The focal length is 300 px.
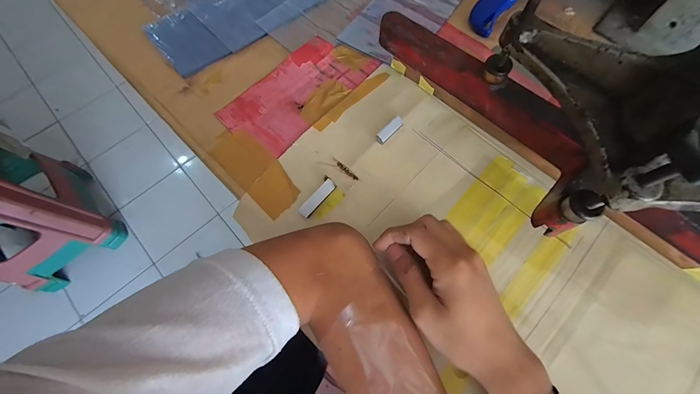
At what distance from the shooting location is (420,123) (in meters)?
0.34

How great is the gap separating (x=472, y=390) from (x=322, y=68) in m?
0.37

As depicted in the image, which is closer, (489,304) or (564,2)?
(489,304)

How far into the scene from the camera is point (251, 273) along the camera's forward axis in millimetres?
196

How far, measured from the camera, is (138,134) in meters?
1.35

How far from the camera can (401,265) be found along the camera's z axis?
25.0cm

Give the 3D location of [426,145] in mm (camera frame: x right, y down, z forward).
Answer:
(85, -56, 329)

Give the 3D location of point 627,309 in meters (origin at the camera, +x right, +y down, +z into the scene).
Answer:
(0.246, 0.100, 0.265)

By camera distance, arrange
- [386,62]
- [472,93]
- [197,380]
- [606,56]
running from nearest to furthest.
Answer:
1. [197,380]
2. [606,56]
3. [472,93]
4. [386,62]

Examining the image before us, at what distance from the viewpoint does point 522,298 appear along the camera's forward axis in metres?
0.27

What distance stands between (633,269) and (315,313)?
0.30 meters

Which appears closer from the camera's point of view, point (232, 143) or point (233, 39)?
point (232, 143)

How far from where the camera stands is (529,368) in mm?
217

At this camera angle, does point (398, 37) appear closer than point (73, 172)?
Yes

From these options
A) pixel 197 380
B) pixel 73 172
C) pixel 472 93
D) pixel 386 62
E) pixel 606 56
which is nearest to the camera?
pixel 197 380

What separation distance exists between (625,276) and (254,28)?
48.9 centimetres

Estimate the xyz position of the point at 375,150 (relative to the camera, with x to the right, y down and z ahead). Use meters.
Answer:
(0.027, -0.050, 0.323)

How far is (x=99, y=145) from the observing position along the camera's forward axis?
4.322ft

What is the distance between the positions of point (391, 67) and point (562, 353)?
336mm

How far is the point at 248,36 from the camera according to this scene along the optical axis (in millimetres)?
381

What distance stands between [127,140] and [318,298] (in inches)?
60.13

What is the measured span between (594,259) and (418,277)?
0.18 metres

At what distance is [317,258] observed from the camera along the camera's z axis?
0.23 metres
